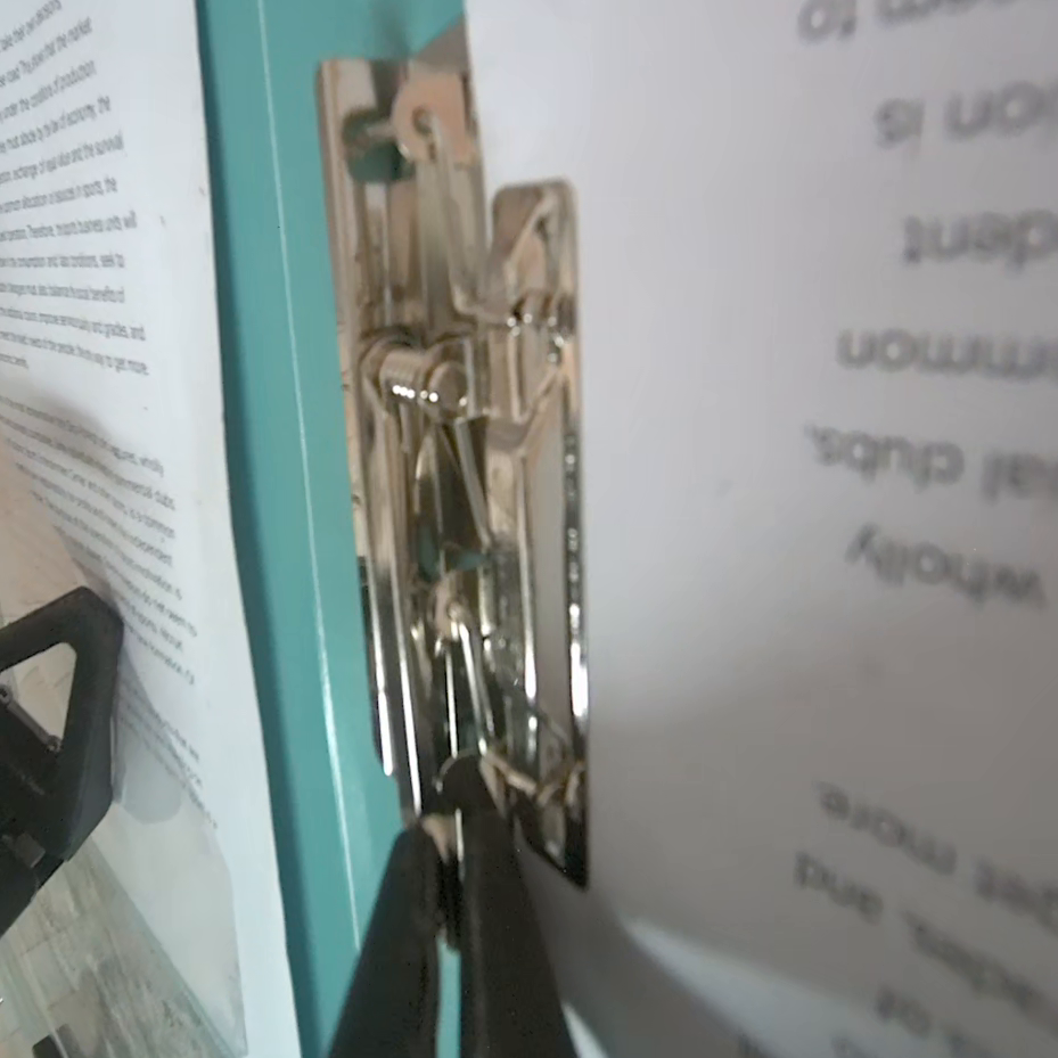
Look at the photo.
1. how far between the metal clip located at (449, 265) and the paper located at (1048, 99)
46 mm.
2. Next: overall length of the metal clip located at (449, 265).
67 mm.
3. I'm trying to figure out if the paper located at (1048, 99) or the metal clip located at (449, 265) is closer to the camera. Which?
The paper.
